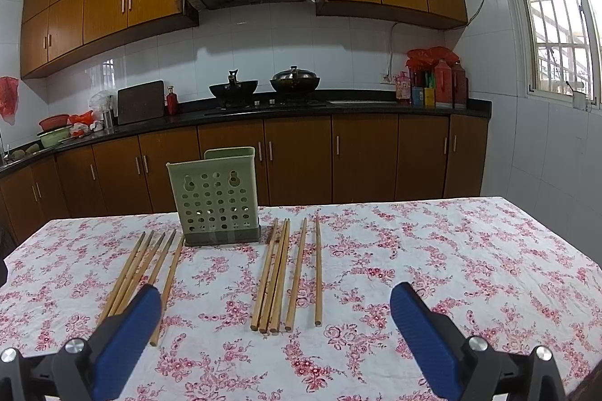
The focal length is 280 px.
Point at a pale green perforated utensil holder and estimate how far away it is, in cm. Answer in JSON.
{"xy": [214, 190], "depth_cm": 41.1}
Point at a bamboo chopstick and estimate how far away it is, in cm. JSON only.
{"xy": [177, 255], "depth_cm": 41.9}
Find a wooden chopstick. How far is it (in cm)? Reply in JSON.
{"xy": [304, 228], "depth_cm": 47.9}
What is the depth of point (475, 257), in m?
0.352
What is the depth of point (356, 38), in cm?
177.0
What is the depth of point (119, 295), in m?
0.327
